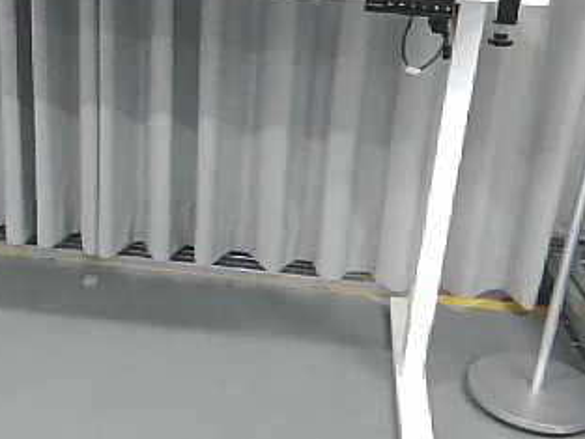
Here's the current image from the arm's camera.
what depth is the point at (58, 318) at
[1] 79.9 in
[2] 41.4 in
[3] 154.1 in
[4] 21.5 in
1
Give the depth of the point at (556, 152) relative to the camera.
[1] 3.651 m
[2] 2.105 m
2
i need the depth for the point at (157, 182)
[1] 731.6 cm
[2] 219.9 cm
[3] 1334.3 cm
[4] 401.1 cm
2
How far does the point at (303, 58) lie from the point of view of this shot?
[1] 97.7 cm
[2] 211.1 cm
2
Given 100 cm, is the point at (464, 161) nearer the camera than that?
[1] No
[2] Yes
1
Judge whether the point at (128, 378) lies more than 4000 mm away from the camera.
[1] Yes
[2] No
2
